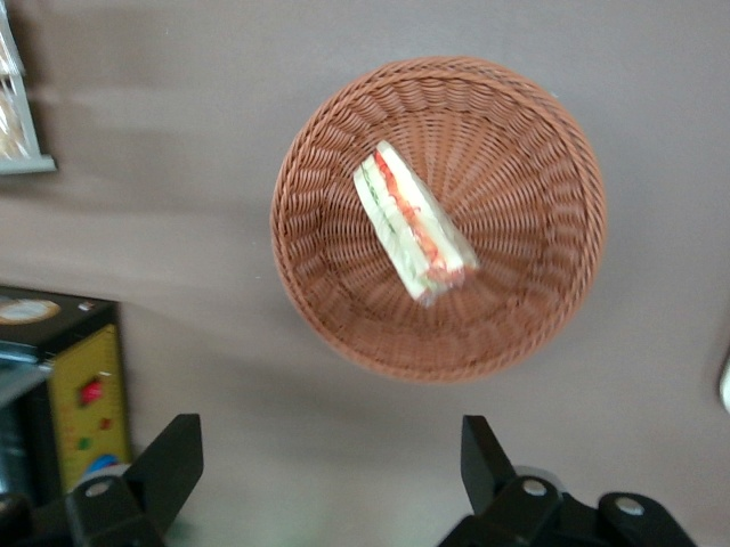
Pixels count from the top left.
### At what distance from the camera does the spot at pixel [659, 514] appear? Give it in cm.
About 9.3 centimeters.

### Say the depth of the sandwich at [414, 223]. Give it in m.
About 0.352 meters.

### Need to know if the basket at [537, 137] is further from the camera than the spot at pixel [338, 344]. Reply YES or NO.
NO.

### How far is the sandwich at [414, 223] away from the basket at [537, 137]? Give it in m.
About 0.133 meters.

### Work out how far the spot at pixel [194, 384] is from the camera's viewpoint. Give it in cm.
About 54.3 centimeters.

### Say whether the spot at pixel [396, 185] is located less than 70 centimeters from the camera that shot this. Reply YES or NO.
YES.

